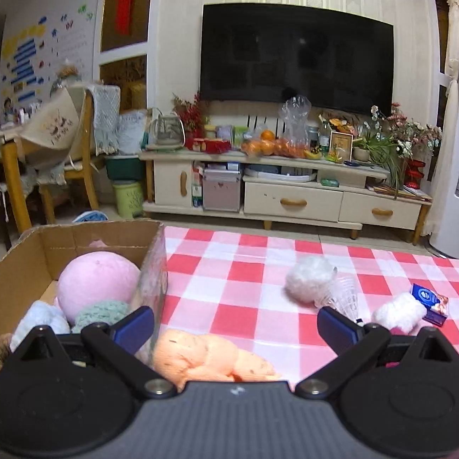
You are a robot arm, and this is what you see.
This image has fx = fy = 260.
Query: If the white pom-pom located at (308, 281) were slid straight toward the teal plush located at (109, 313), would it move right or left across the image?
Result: left
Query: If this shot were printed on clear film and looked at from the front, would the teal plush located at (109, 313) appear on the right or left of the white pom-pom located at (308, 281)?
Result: left
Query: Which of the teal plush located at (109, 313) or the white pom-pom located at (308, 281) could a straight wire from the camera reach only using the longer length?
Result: the white pom-pom
